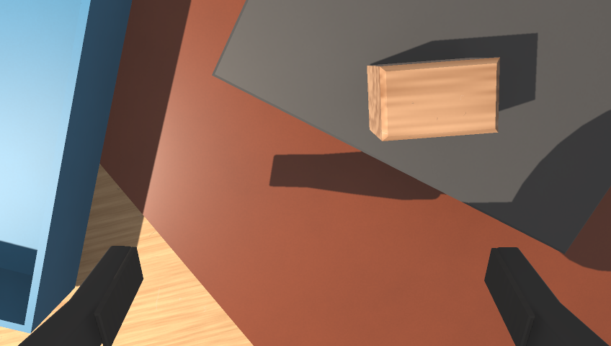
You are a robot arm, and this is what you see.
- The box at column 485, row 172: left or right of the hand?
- right
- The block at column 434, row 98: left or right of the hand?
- right
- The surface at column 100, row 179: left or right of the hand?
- left
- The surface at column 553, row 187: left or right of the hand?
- right
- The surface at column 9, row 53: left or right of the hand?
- left
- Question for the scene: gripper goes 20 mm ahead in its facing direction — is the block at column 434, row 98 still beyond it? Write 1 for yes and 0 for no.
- 0
